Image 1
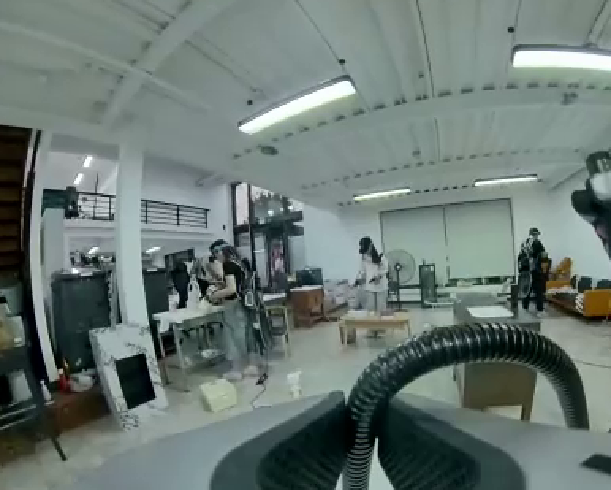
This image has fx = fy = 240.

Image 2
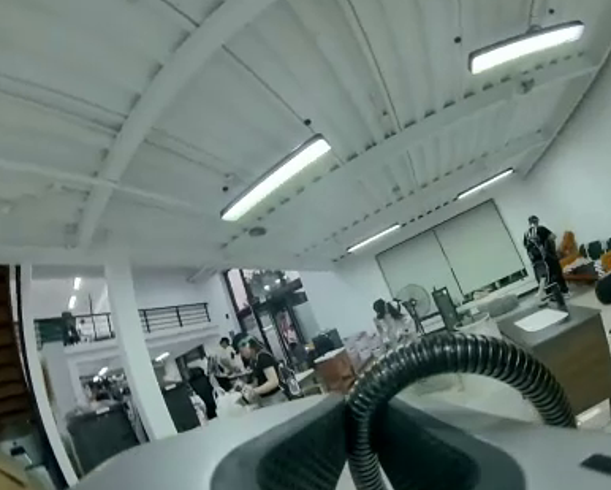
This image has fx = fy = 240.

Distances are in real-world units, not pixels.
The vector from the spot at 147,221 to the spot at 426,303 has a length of four hundred ninety-seven centimetres.
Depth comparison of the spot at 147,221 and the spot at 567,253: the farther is the spot at 567,253.
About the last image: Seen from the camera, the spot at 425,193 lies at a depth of three hundred eighty-six centimetres.
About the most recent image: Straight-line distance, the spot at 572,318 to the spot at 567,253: four hundred sixty-four centimetres.
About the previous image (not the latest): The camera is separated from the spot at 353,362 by two hundred fifty-five centimetres.
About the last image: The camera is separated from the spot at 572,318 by eighty centimetres.
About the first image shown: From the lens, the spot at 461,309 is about one hundred fifty-four centimetres away.
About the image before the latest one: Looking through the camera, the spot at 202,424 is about one hundred fifty-six centimetres away.
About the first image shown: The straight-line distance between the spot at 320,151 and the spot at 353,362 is two hundred ninety-six centimetres.
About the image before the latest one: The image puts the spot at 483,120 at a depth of two hundred thirty-four centimetres.
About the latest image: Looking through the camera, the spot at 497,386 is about one hundred sixty-four centimetres away.
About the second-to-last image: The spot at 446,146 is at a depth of three hundred sixteen centimetres.
